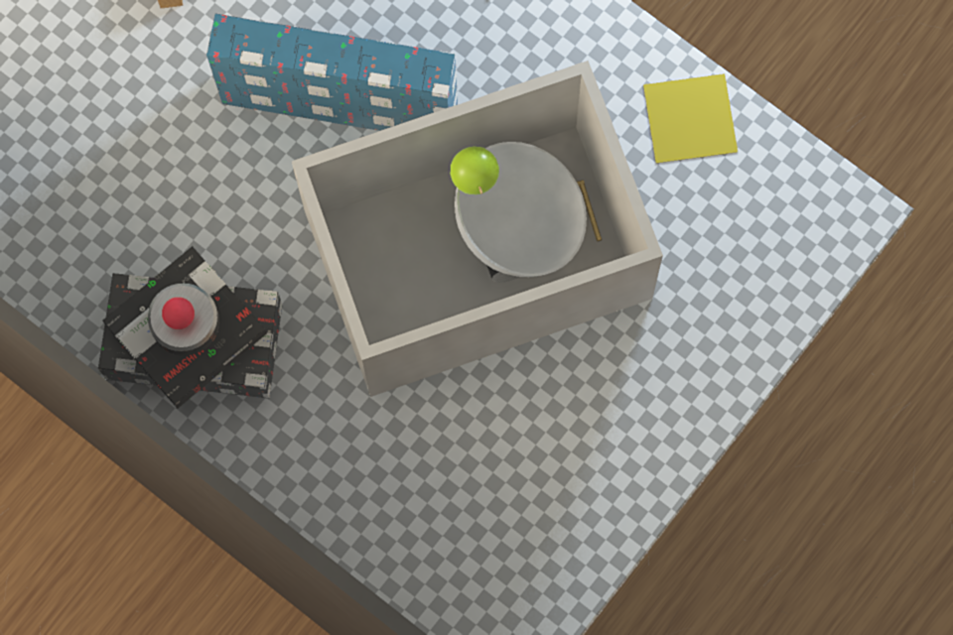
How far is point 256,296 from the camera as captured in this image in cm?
333.3

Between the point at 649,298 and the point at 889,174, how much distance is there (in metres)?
0.831

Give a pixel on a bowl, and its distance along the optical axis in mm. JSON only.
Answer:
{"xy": [524, 213], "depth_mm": 3378}

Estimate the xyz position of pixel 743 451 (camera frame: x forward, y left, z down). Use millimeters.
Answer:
(3990, -398, 201)

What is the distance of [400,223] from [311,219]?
201mm

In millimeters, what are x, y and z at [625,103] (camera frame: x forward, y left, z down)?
(3461, -193, -277)

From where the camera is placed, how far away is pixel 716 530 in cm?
396.3

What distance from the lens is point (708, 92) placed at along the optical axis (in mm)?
3461

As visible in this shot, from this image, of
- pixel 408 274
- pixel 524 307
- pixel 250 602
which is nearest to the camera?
pixel 524 307

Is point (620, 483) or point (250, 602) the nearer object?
point (620, 483)

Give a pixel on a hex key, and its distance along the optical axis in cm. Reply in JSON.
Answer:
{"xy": [590, 209], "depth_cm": 341.9}

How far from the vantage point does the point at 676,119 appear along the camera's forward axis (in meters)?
3.453

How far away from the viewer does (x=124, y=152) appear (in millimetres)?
3451

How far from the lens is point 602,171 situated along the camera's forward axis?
3.353 meters

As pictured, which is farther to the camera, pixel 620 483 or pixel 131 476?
pixel 131 476

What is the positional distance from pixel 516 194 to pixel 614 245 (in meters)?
0.145

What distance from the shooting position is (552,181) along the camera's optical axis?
336.9 cm

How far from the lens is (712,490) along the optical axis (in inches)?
156.57

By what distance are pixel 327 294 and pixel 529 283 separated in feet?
0.848
